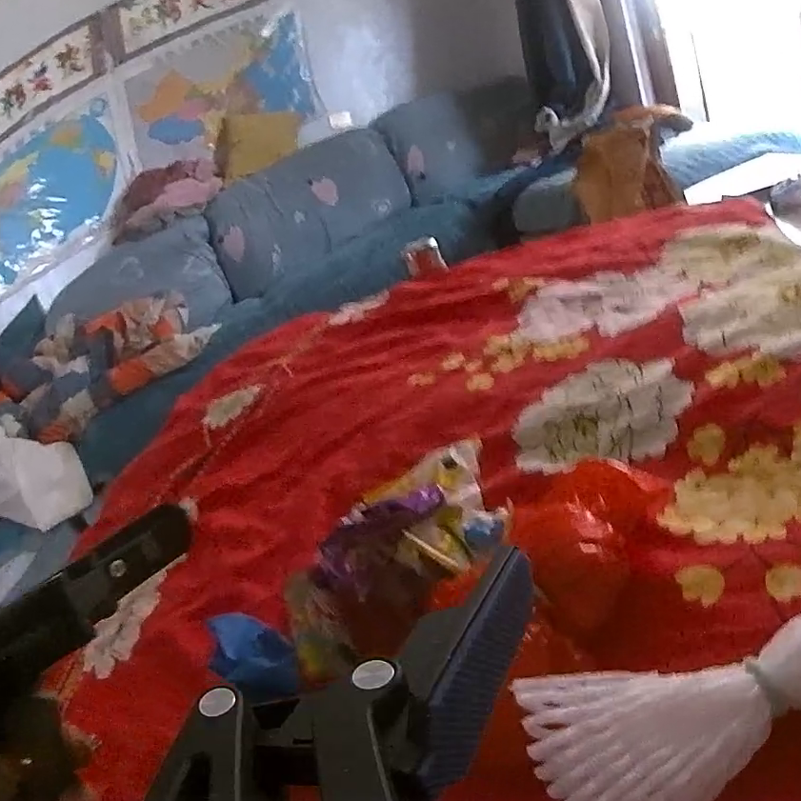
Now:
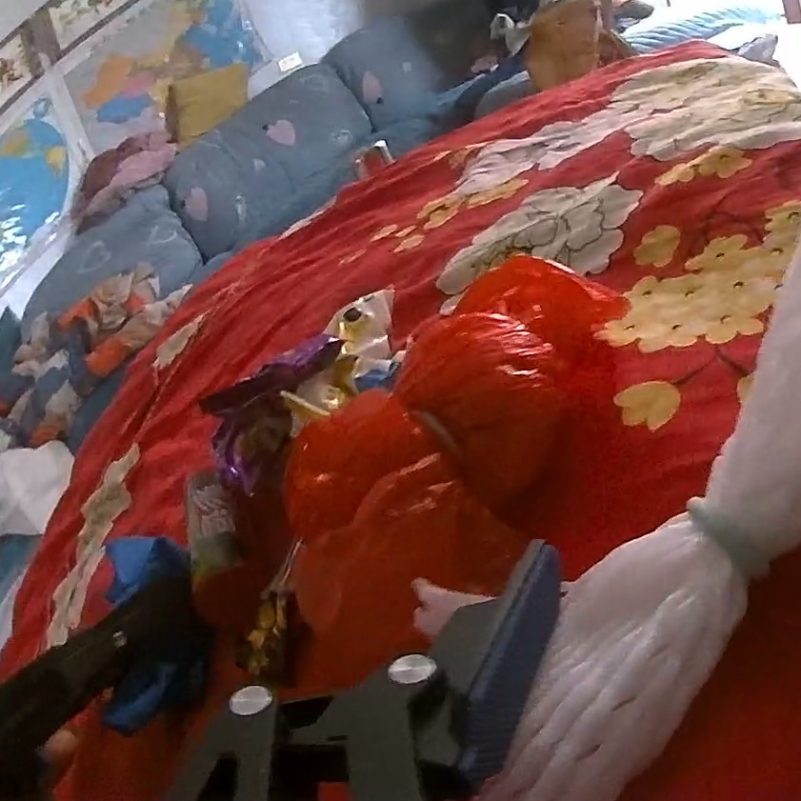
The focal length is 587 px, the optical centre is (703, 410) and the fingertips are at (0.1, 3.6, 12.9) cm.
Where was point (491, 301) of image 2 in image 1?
[570, 494]
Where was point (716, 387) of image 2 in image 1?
[751, 577]
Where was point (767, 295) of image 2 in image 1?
[790, 509]
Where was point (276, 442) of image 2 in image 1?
[384, 561]
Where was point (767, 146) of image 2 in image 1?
[800, 359]
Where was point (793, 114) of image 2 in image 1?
out of view
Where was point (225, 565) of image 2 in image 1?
[344, 661]
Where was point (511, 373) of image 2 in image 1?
[586, 550]
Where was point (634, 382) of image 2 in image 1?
[690, 565]
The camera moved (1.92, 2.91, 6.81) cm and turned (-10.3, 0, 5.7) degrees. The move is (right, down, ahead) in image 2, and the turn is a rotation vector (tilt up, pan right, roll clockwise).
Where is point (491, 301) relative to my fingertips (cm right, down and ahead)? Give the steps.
Match in image 1: (570, 494)
Lens distortion: too large to triangulate
Depth by eye ≈ 16.2 cm
Right of the camera ≈ -6.2 cm
Down from the camera ≈ -3.2 cm
Offset = (right, down, depth) − fingertips = (-6.2, -3.2, 16.2) − (0.1, 3.6, 12.9) = (-6.3, -6.8, 3.3) cm
Would the fingertips close on that exact spot? no
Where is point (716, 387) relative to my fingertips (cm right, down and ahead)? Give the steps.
Match in image 1: (751, 577)
Lens distortion: too large to triangulate
Depth by eye ≈ 15.9 cm
Right of the camera = (x − centre x) × depth ÷ focal length = (716 − 703) × 15.9 ÷ 587 = 0.4 cm
Down from the camera = (y − centre y) × depth ÷ focal length = (387 − 410) × 15.9 ÷ 587 = -0.6 cm
Offset = (right, down, depth) − fingertips = (0.4, -0.6, 15.9) − (0.1, 3.6, 12.9) = (0.3, -4.2, 3.0) cm
Would the fingertips close on that exact spot? no
